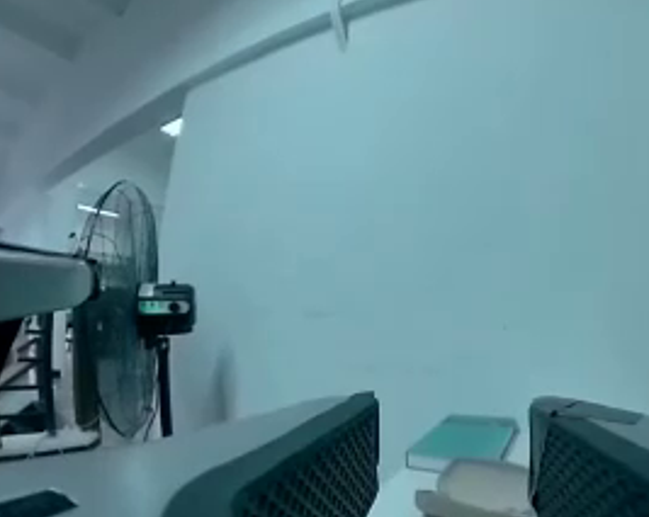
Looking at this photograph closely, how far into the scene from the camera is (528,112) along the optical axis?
77.1cm

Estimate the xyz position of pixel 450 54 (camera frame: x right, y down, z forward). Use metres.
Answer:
(0.339, -0.602, 0.933)

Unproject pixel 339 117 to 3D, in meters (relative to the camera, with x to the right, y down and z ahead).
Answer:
(0.031, -0.453, 1.160)

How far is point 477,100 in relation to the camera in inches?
34.03

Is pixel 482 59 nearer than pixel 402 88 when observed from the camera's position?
Yes

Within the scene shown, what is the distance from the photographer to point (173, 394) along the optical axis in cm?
155.7

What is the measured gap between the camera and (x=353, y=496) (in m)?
0.105

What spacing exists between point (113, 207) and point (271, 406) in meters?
0.733

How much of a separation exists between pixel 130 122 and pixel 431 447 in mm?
2419

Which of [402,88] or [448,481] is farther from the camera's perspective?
[402,88]

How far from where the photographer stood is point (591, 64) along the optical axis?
2.201 feet

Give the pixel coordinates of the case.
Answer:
[477,496]

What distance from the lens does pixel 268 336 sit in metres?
1.230

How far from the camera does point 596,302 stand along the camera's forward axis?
2.099 ft

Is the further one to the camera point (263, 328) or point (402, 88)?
point (263, 328)

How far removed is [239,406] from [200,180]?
0.902 meters

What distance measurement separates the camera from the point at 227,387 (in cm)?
133.9

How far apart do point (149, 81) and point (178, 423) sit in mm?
1782
